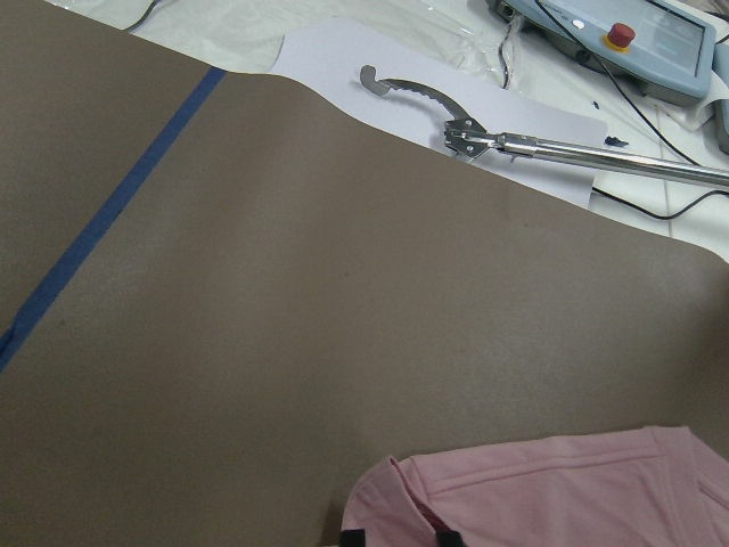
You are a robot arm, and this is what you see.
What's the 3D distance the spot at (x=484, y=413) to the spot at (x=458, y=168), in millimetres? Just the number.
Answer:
162
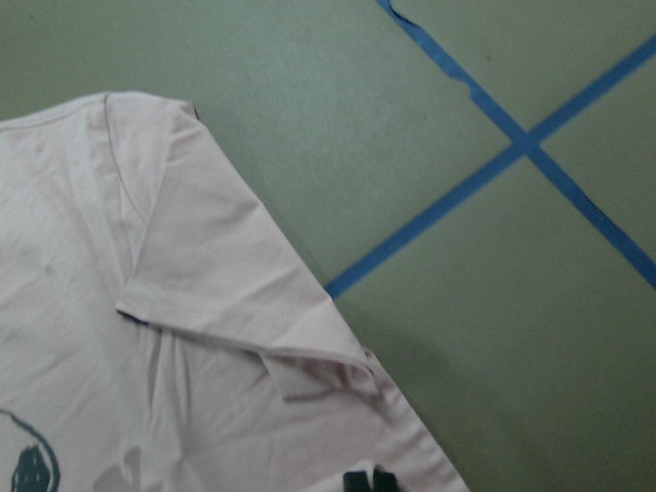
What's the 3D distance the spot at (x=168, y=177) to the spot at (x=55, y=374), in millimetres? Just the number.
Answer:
142
